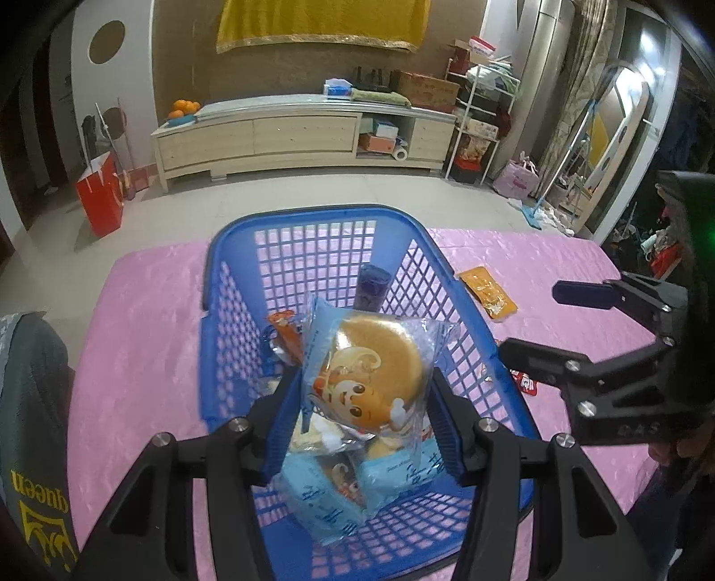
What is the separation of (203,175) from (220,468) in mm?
1693

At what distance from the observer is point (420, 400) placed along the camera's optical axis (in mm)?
92

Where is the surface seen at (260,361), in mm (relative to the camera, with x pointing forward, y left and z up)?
(251, 99, -60)

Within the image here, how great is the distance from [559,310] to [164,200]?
65.19 inches

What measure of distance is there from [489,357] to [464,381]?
0.045 meters

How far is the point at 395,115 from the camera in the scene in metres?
1.265

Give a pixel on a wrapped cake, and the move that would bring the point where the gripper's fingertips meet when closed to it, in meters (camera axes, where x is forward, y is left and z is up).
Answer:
[375, 375], offset (-0.038, -0.005, 0.008)

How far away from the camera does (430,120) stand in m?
1.266

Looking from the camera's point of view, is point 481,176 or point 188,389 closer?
point 188,389

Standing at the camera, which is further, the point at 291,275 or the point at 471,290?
the point at 471,290

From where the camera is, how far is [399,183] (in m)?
1.408

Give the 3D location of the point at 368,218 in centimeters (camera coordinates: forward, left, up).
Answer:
(23.5, -0.6, 7.2)

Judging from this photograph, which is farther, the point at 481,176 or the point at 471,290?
the point at 481,176

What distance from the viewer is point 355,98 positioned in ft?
3.670

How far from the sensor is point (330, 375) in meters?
0.093

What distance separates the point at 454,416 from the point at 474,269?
352 mm

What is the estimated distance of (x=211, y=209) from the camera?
108.7 centimetres

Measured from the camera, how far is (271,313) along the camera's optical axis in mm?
279
